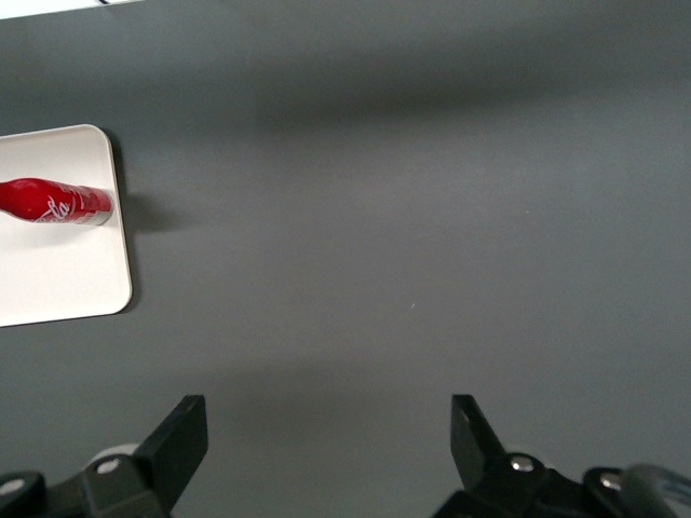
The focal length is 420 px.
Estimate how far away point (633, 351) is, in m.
0.545
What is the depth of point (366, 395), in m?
0.566
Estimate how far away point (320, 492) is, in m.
0.575
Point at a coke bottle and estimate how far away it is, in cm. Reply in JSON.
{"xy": [54, 203], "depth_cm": 46.7}
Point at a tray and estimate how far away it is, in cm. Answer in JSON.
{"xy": [65, 281], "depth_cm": 58.5}
